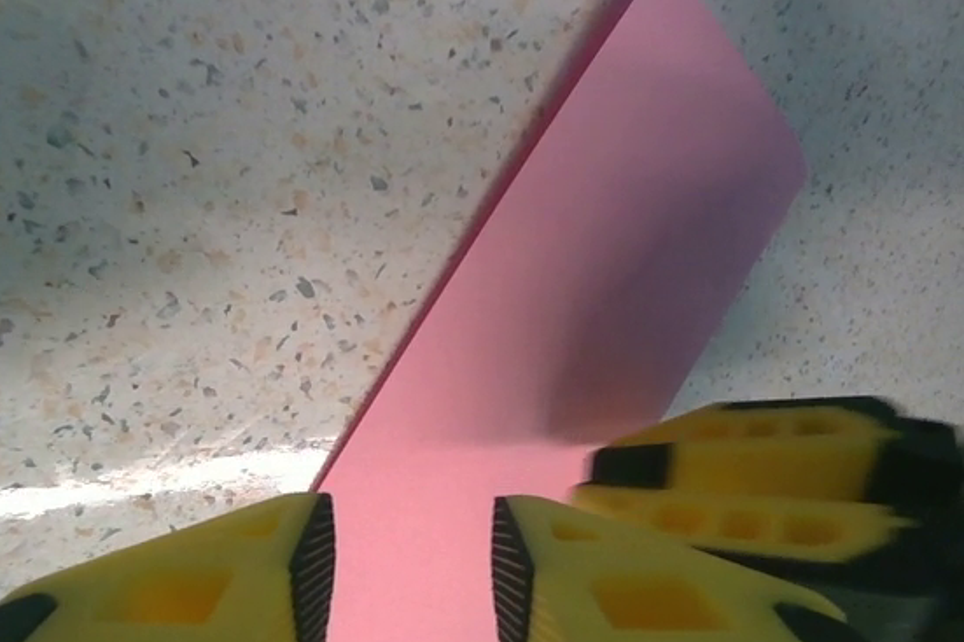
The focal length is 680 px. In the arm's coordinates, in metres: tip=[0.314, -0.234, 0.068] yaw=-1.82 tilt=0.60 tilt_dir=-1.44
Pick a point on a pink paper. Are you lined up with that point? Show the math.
Pink paper: at (585, 301)
Where the gripper would land if lowered straight down: (265, 380)
Gap right in the picture ≈ 0.089 m
Gap up in the picture ≈ 0.003 m
Picture right, in the arm's axes = (cos(yaw), sin(yaw)) = (cos(-1.82), sin(-1.82)) = (-0.247, -0.969)
Picture up, in the arm's axes = (-sin(yaw), cos(yaw)) = (0.969, -0.247)
Move = gap right · picture right + gap up · picture up = 0.089 · (-0.247, -0.969) + 0.003 · (0.969, -0.247) = (-0.019, -0.087) m
Goal = tip + move = (0.314, -0.234) + (-0.019, -0.087) = (0.295, -0.321) m
Distance to move = √((-0.019)² + (-0.087)²) = 0.089 m
Lined up (within 0.02 m)? 0.089 ≥ 0.02, so no
